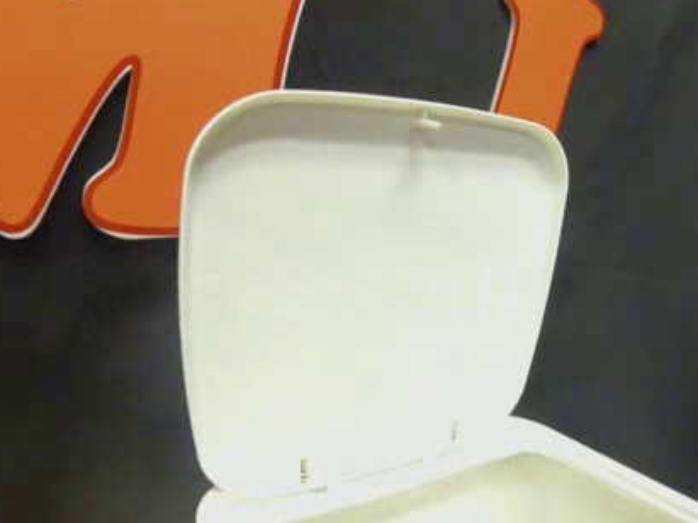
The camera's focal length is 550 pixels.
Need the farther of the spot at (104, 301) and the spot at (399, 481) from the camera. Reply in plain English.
Looking at the spot at (104, 301) and the spot at (399, 481), the one further back is the spot at (104, 301).
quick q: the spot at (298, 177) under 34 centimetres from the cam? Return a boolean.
True
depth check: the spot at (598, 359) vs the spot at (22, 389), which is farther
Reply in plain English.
Looking at the spot at (598, 359) and the spot at (22, 389), the one further back is the spot at (598, 359).
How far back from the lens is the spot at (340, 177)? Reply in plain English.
Measured from the camera, the spot at (340, 177) is 21.8 centimetres away.
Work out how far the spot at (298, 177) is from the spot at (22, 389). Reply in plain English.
The Euclidean distance from the spot at (298, 177) to the spot at (22, 389) measures 28.6 centimetres.
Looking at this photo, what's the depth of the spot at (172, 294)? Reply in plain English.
From the viewpoint of this photo, the spot at (172, 294) is 37.2 centimetres away.
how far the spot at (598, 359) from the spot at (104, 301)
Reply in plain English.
The real-world distance between the spot at (598, 359) and the spot at (104, 301) is approximately 59.5 centimetres.
